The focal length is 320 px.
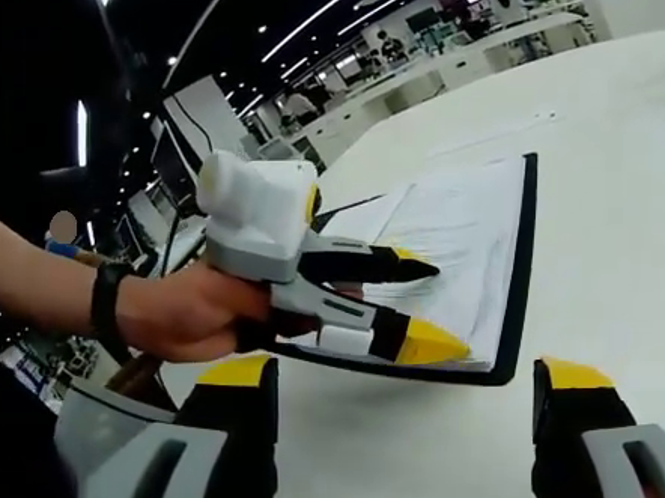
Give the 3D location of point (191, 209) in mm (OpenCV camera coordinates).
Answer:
(-389, -98, 807)

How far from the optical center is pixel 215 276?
0.201m

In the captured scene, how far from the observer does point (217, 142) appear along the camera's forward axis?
4475 millimetres

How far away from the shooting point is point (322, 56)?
5185 mm

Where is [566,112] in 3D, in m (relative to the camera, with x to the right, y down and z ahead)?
(0.370, -0.223, 0.377)

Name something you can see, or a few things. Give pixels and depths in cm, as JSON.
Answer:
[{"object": "folder", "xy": [468, 227], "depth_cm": 30.8}]

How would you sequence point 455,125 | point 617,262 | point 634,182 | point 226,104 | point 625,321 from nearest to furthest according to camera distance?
point 625,321 < point 617,262 < point 634,182 < point 455,125 < point 226,104

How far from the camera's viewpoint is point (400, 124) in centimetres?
95.6

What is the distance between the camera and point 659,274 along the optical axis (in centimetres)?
13.0

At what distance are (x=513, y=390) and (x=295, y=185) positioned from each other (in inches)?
7.30

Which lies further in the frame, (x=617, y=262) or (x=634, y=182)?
(x=634, y=182)

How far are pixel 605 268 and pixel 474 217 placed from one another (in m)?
0.161

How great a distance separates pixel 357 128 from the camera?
269.7 cm

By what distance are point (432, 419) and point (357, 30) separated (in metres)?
6.479

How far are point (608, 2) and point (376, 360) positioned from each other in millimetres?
2848

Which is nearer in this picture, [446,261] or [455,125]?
[446,261]

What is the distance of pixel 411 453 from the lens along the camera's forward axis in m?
0.174

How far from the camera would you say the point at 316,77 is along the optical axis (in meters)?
5.292
